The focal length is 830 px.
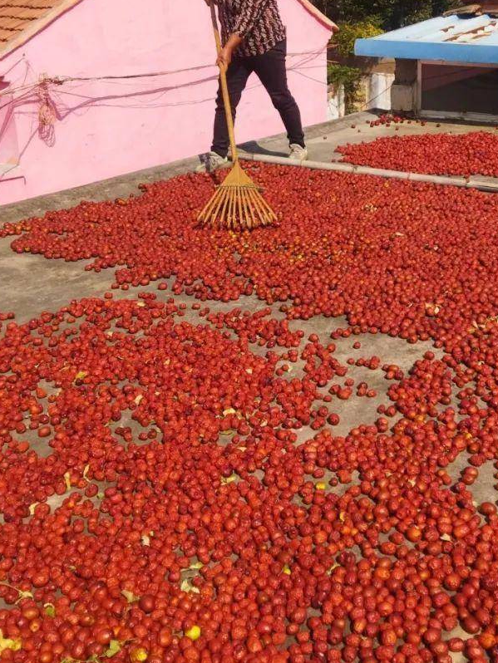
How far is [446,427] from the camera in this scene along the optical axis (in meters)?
4.80

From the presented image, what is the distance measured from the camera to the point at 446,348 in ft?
18.7

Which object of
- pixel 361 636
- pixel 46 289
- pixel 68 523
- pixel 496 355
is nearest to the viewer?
pixel 361 636

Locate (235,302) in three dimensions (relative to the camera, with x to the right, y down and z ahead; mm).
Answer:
(-104, -245, 6776)

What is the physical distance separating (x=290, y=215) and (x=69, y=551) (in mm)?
4982

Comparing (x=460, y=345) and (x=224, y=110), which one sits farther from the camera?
(x=224, y=110)

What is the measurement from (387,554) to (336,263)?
364 centimetres

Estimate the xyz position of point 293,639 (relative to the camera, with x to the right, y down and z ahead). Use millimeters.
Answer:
(186, 1235, 3531)

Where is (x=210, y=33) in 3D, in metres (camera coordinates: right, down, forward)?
(-0.68, -5.17, 14.05)

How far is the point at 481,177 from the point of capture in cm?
963

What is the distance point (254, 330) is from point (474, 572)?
2.82m

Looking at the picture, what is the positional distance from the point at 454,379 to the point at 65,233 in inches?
184

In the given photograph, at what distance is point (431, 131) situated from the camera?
12614 millimetres

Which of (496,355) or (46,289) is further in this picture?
(46,289)

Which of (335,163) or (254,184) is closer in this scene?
(254,184)

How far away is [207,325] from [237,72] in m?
4.33

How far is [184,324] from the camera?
6253mm

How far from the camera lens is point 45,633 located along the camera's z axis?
3.57 m

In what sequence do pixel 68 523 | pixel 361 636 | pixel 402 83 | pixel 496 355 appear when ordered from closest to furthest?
1. pixel 361 636
2. pixel 68 523
3. pixel 496 355
4. pixel 402 83

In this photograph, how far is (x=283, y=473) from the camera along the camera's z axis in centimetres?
448

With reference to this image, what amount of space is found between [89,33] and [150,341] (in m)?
7.79

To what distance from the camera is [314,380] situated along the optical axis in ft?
17.9

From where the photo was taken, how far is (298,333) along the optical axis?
19.7ft
